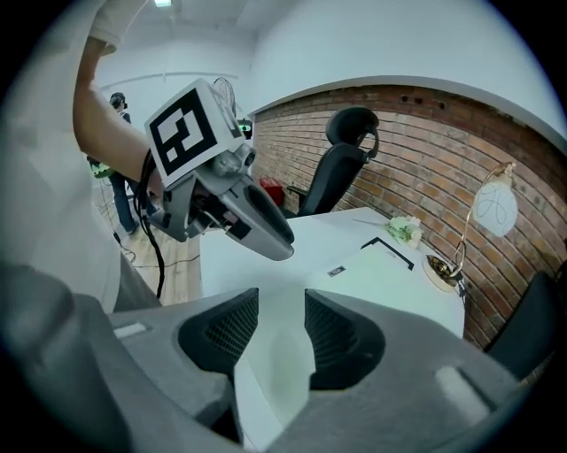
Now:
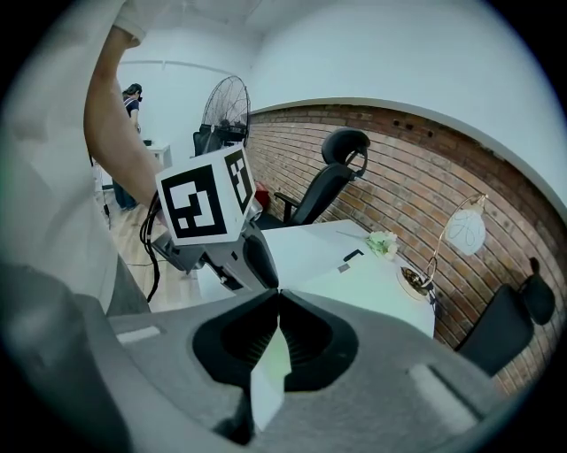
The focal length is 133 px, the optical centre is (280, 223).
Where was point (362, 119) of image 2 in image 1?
[368, 99]
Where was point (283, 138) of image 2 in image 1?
[291, 131]
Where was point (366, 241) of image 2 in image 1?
[386, 228]
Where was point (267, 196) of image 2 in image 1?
[282, 191]
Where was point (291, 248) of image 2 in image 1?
[302, 238]
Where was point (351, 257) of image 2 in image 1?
[369, 245]
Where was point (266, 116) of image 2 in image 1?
[271, 112]
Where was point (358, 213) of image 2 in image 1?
[376, 200]
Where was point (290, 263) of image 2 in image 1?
[300, 254]
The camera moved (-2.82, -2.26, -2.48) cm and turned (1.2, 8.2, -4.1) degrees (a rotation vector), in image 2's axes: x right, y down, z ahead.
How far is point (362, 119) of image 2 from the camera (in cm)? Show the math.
In image 1: (368, 99)
Lens distortion: too large to triangulate
Depth ≈ 62.5 cm
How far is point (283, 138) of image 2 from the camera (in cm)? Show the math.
In image 1: (291, 131)
Lens distortion: too large to triangulate
Depth ≈ 124.9 cm
